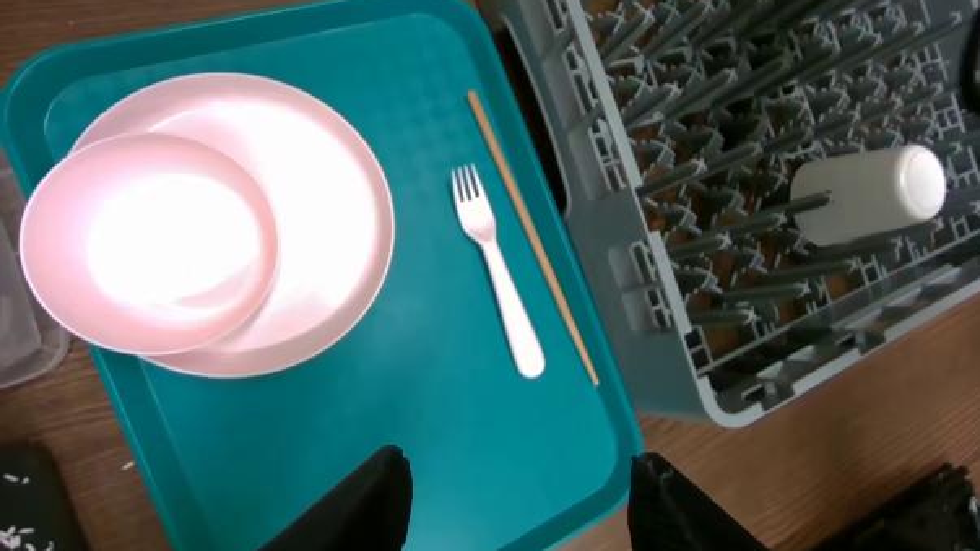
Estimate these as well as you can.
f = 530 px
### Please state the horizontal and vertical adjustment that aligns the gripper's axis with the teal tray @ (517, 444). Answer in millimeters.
Left: 3 millimeters and down: 201 millimeters.

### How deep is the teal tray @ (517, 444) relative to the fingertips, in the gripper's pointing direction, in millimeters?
~224 millimeters.

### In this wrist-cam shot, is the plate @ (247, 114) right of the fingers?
No.

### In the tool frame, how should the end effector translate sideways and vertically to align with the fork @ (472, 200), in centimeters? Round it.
Left: 4 centimeters and down: 4 centimeters.

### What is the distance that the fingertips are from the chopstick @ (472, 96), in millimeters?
~346 millimeters.

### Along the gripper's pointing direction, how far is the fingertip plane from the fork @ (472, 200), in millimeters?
~299 millimeters.

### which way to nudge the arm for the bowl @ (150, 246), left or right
Left.

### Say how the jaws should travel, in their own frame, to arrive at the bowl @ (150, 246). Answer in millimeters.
Left: 221 millimeters, down: 44 millimeters and forward: 219 millimeters.

